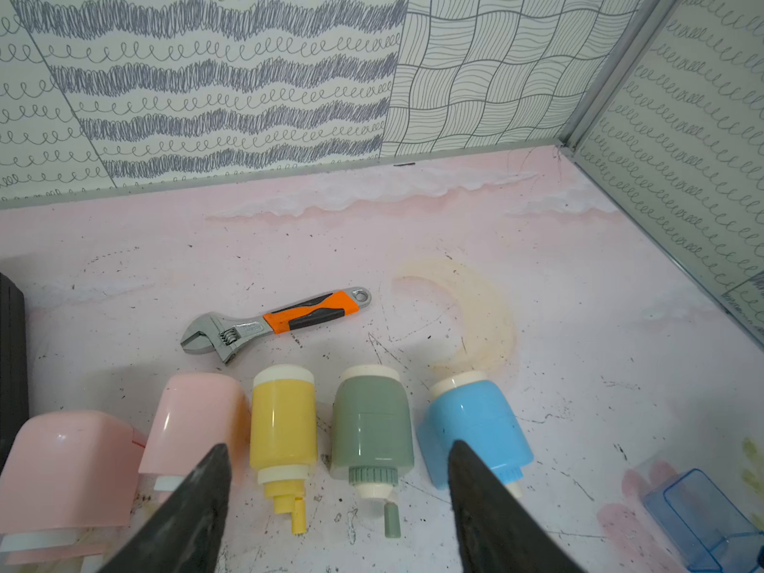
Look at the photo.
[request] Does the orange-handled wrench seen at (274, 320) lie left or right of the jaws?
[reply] left
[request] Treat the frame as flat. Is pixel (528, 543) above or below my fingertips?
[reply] below
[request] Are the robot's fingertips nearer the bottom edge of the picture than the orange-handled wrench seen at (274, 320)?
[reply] yes
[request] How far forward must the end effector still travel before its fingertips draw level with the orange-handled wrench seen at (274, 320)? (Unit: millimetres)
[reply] 220
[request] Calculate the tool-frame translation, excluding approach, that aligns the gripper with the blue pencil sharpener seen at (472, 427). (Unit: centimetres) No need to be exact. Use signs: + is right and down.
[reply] (9, 10)
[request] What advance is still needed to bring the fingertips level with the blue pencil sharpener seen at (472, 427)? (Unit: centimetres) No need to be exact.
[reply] 9
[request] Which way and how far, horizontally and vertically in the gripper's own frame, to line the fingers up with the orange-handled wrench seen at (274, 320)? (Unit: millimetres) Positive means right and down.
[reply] (-69, 102)
